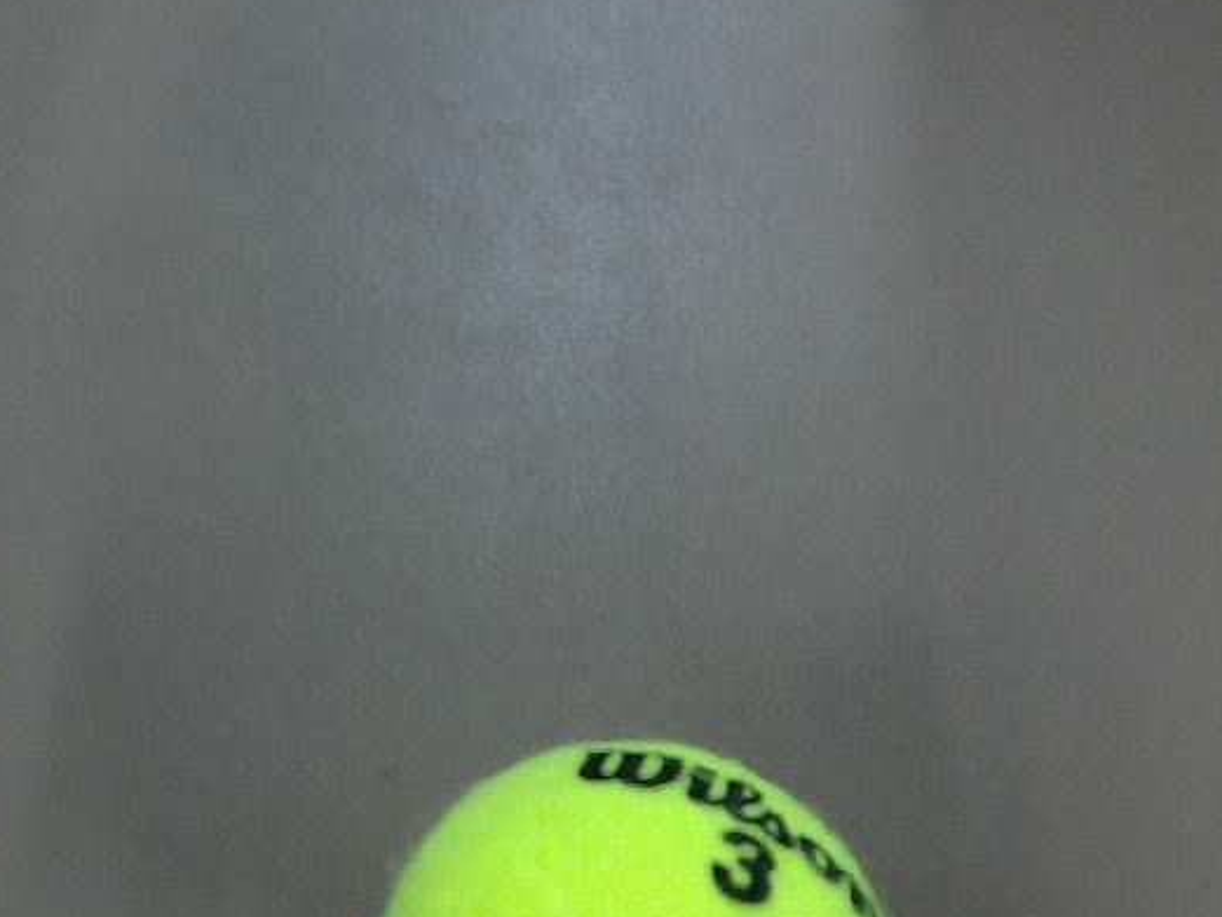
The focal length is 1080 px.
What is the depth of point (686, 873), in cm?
12.3
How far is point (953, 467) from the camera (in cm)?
22.2
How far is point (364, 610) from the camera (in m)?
0.205
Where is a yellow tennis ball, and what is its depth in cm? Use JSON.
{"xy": [611, 859], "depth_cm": 12.5}
